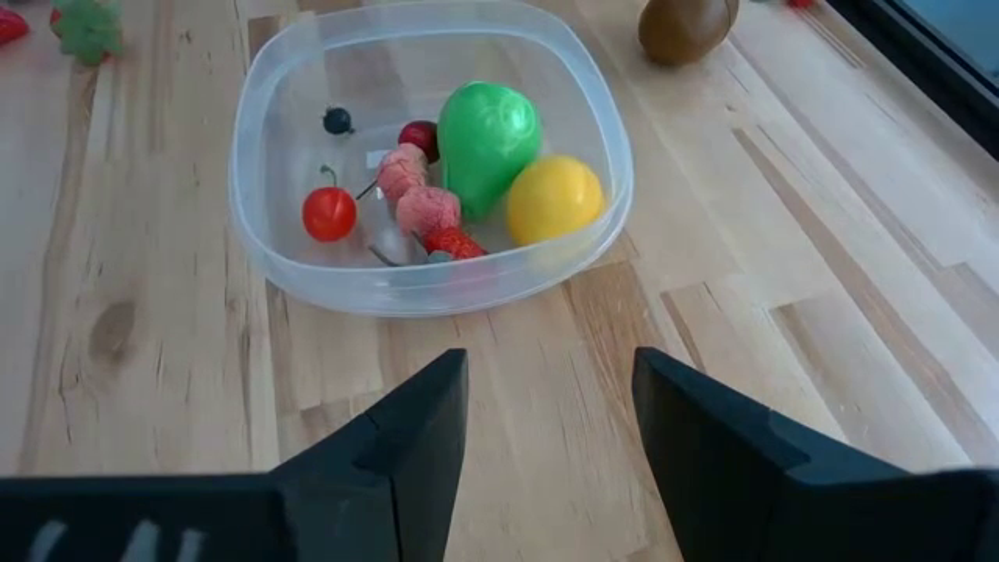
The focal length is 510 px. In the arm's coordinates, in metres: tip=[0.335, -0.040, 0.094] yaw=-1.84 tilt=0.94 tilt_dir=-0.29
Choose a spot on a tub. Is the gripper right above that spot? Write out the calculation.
Tub: at (367, 149)
Where the gripper would land: (533, 478)
Error right in the image: about -0.086 m
Error up in the image: about 0.168 m
Image right, in the arm's axes = (cos(yaw), sin(yaw)) = (cos(-1.84), sin(-1.84)) = (-0.266, -0.964)
Image up, in the arm's axes = (-sin(yaw), cos(yaw)) = (0.964, -0.266)
Move = error right * image right + error up * image up = -0.086 * (-0.266, -0.964) + 0.168 * (0.964, -0.266) = (0.185, 0.038) m
Target = tip + move = (0.335, -0.040) + (0.185, 0.038) = (0.520, -0.002) m
Length of the move = sqrt(0.185^2 + 0.038^2) = 0.189 m
Lined up (within 0.02 m)? 0.189 >= 0.02, so no
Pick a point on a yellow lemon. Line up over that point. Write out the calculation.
Yellow lemon: at (553, 197)
Where the gripper would land: (533, 478)
Error right in the image: about 0.009 m
Error up in the image: about 0.105 m
Image right, in the arm's axes = (cos(yaw), sin(yaw)) = (cos(-1.84), sin(-1.84)) = (-0.266, -0.964)
Image up, in the arm's axes = (-sin(yaw), cos(yaw)) = (0.964, -0.266)
Move = error right * image right + error up * image up = 0.009 * (-0.266, -0.964) + 0.105 * (0.964, -0.266) = (0.099, -0.037) m
Target = tip + move = (0.335, -0.040) + (0.099, -0.037) = (0.434, -0.077) m
Length of the move = sqrt(0.099^2 + (-0.037)^2) = 0.106 m
Lined up already (within 0.02 m)? 0.106 >= 0.02, so no
